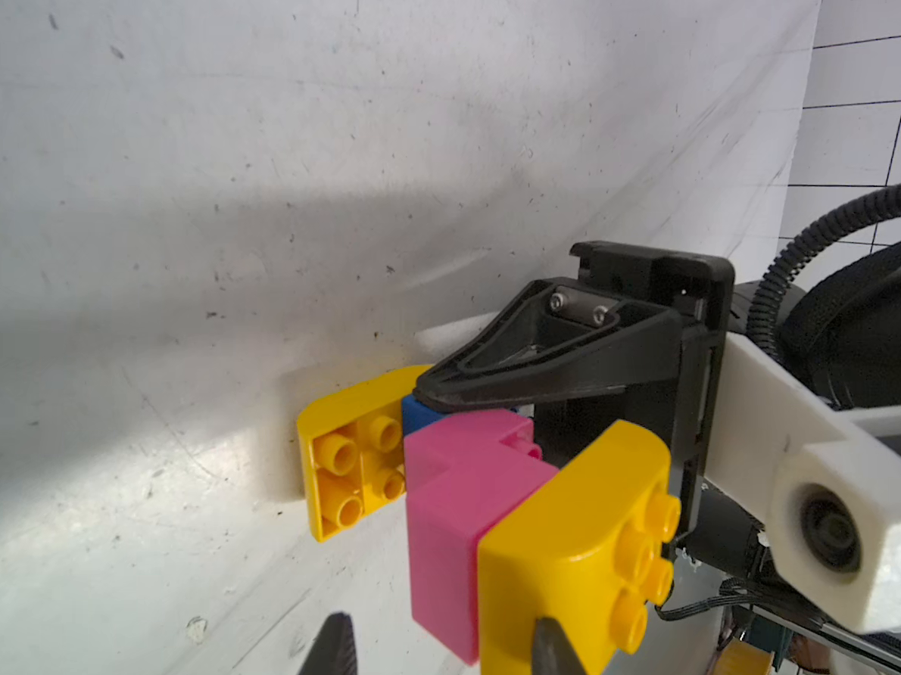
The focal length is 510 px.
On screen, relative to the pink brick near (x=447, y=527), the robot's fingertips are lower.
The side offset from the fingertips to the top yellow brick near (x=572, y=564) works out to 0.8 inches right.
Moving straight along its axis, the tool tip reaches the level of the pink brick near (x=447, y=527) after 0.6 inches.
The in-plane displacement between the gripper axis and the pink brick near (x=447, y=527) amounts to 0.0 inches left and 0.5 inches up.
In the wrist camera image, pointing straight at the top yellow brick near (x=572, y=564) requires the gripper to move up.
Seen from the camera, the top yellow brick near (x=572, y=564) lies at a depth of 3.5 inches.
